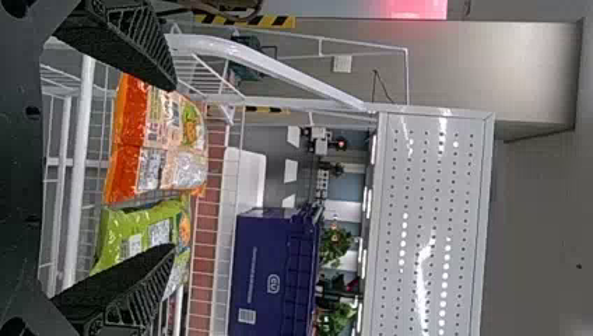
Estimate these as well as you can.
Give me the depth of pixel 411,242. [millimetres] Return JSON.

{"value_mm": 536}

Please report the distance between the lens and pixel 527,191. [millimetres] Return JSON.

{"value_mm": 2338}

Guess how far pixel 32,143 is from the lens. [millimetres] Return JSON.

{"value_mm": 96}

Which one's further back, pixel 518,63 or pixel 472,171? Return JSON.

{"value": "pixel 518,63"}

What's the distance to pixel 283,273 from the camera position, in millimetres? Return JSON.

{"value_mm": 1196}

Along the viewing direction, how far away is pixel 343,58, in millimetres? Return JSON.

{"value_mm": 2161}

